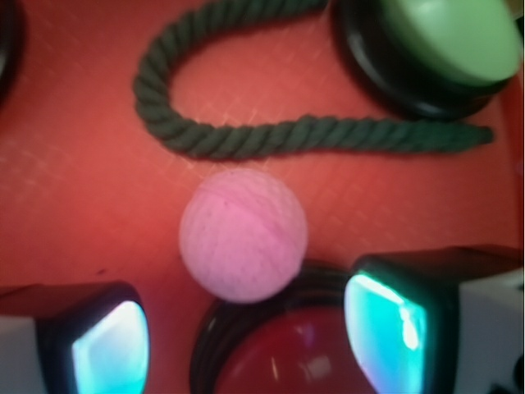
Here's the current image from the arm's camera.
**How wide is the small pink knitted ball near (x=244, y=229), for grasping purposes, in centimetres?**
Maybe 3.7 centimetres.

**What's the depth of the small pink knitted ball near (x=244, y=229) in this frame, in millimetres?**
That's 74 millimetres.

